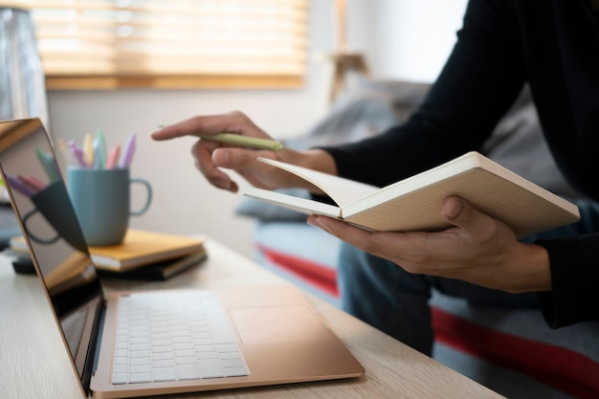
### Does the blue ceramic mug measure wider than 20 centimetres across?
nope

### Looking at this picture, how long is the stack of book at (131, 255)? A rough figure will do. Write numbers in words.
twenty-two centimetres

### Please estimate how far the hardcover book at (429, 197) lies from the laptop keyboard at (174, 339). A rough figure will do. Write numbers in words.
twenty-five centimetres

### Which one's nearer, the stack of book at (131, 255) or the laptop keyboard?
the laptop keyboard

